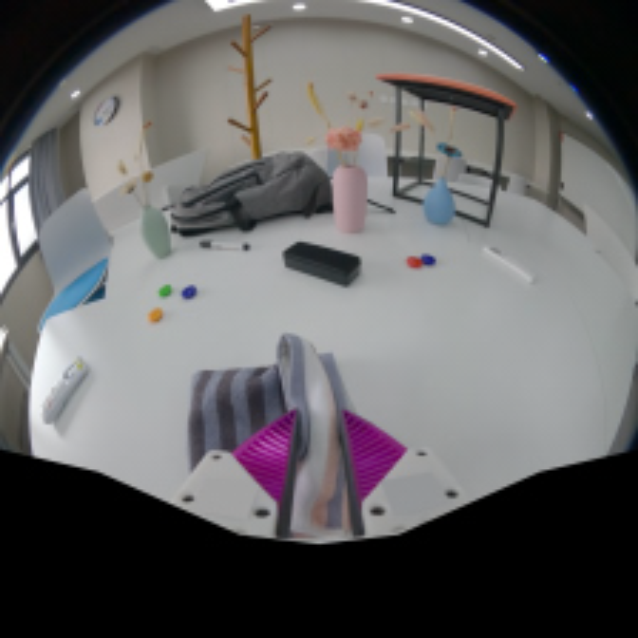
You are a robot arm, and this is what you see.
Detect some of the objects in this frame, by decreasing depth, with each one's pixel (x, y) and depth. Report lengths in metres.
gray backpack: [260, 189]; 0.543 m
blue vase: [440, 206]; 0.538 m
green vase: [155, 229]; 0.472 m
pink vase: [348, 180]; 0.454 m
white marker: [494, 254]; 0.446 m
small blue ball: [189, 291]; 0.392 m
black case: [334, 266]; 0.383 m
small orange ball: [155, 314]; 0.353 m

